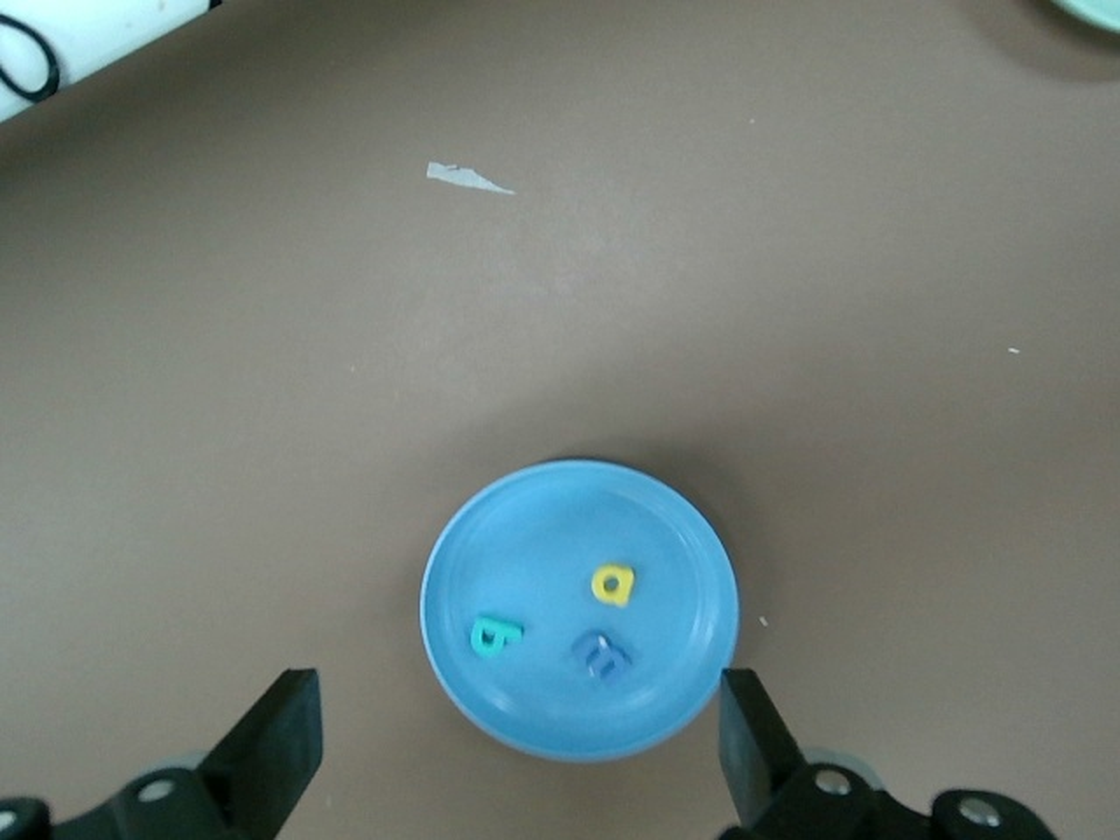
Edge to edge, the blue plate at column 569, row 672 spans 19.8 cm.
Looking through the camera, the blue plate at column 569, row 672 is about 44.6 cm away.
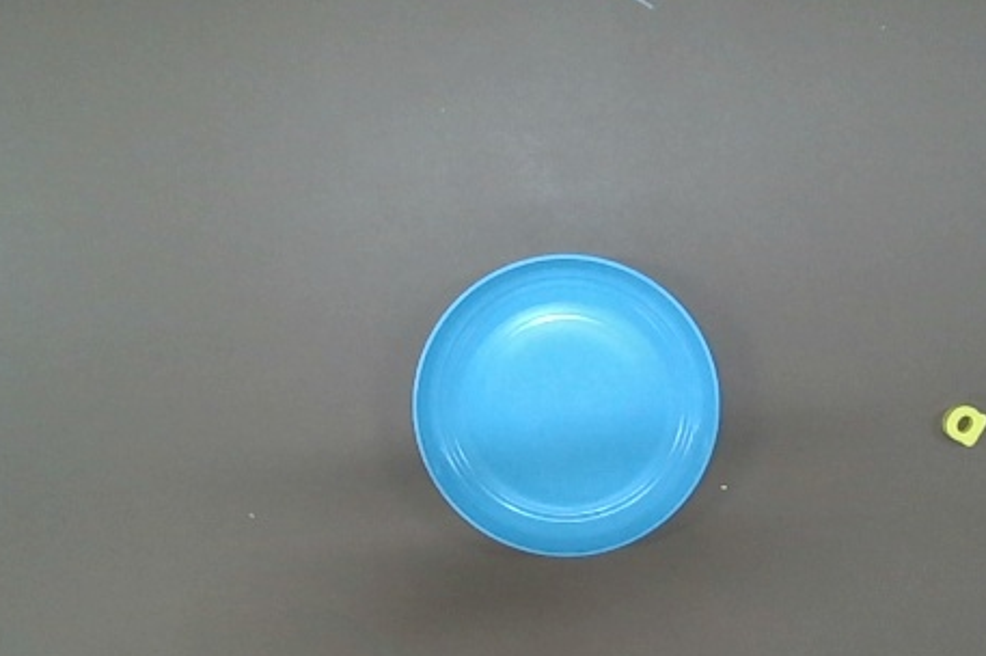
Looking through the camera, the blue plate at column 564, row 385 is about 55.9 cm away.
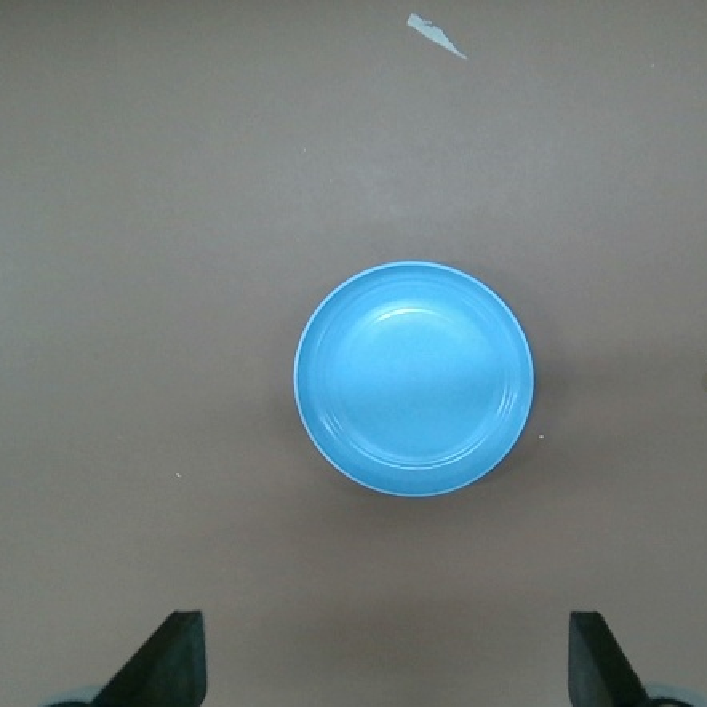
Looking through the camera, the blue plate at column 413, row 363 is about 53.0 cm away.
